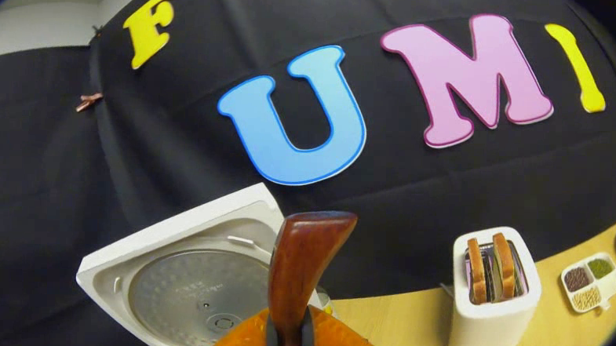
From where this photo was taken, how far away is the point at (356, 129)? 521 millimeters
What's the length of the vector from the point at (226, 215) to the point at (373, 263)? 497 millimeters
distance from the point at (388, 92) to the point at (310, 95)? 169 millimeters
Depth estimate for the point at (226, 215), please. 186 millimeters
What is the depth value of the point at (379, 251)? 564 millimeters
So how far away from us is the point at (310, 95) in this picture? 532 millimeters
The point at (388, 92) or the point at (373, 263): which one is farther away from the camera? The point at (373, 263)
